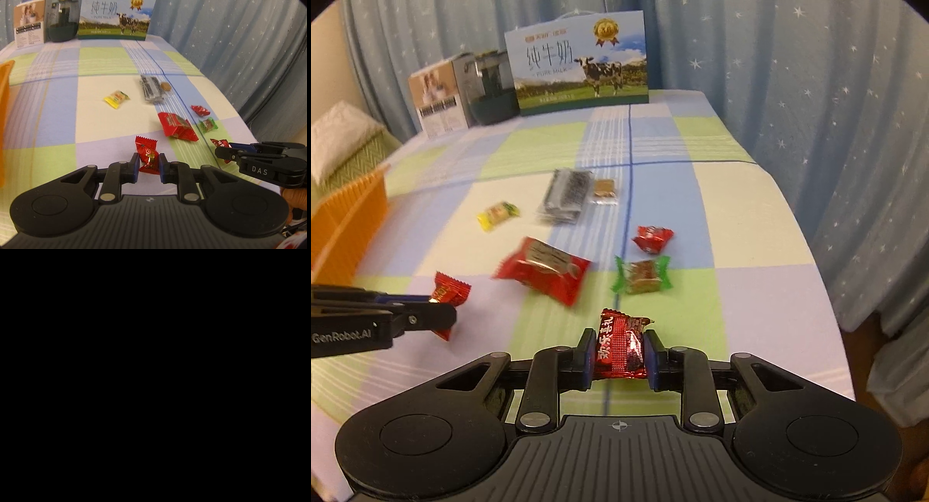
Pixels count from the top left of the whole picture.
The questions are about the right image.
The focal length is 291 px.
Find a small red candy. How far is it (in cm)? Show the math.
Pixel: (653, 238)
Edge pixels: (645, 252), (658, 227)
Span in the image = √((658 - 645)² + (252 - 227)²) = 28 px
Physical span ≈ 2.4 cm
Distance from the camera = focal length × physical span / span in the image = 291 × 2.4 / 28 = 24.9 cm
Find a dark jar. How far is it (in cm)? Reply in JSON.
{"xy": [493, 93], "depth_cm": 50.5}
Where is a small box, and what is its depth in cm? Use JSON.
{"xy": [439, 101], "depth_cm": 49.0}
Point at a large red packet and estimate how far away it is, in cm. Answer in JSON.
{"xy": [547, 269], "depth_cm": 20.4}
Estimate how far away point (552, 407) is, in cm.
6.3
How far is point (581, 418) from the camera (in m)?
0.058
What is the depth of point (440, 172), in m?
0.409
